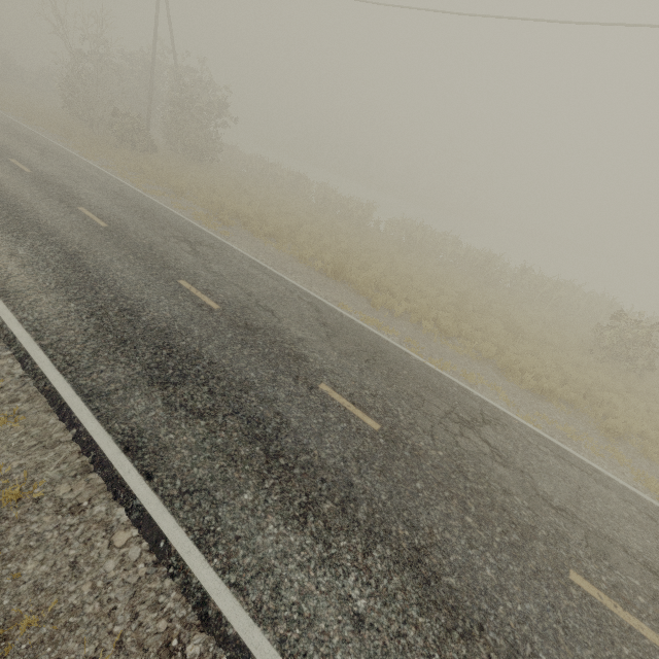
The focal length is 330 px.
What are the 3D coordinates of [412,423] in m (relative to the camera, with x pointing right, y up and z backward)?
(1.71, -1.95, -6.80)

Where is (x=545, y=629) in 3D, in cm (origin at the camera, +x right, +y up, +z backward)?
(274, -381, -419)

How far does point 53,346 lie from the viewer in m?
5.96

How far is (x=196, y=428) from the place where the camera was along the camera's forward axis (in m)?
5.30

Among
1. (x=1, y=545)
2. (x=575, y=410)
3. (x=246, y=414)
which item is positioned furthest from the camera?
(x=575, y=410)

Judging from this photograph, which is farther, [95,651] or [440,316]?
[440,316]

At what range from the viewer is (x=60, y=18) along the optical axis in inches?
805

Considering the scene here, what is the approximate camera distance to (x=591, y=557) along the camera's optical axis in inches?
208

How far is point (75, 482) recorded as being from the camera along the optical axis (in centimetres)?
432

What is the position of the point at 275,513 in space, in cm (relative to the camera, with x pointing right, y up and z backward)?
(-74, -252, -452)

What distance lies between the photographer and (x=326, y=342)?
8.58 m

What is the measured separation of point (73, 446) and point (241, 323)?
13.6 feet

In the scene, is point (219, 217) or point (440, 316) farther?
point (219, 217)

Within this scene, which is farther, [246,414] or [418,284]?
[418,284]

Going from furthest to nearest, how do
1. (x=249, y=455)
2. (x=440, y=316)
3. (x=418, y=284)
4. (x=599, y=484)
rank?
(x=418, y=284)
(x=440, y=316)
(x=599, y=484)
(x=249, y=455)

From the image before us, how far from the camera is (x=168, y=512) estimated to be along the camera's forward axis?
4203 mm

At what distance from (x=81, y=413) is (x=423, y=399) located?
6.56m

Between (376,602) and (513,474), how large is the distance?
3.91 meters

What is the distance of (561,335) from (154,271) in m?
15.6

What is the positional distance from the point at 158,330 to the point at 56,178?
37.2 feet

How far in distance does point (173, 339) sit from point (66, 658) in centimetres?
489
